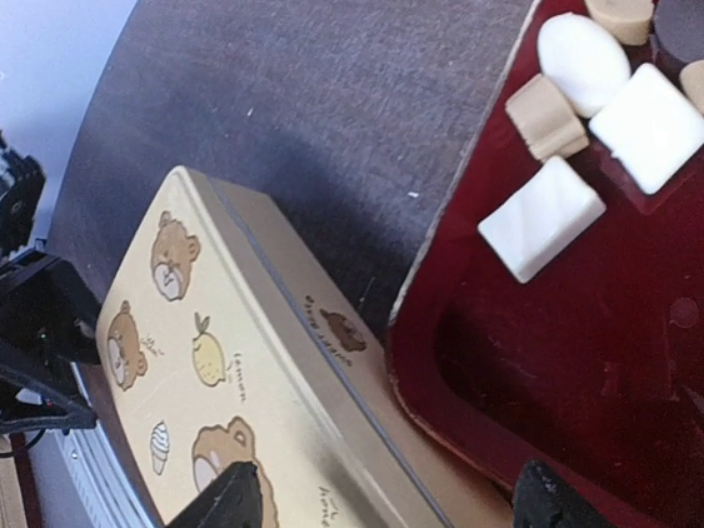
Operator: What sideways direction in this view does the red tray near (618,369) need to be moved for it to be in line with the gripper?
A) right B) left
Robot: B
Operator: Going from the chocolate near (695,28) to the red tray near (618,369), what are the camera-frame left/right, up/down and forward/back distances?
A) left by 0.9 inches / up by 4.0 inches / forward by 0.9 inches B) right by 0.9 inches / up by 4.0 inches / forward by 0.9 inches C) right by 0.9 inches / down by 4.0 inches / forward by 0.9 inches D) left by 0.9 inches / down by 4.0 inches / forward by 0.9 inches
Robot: D
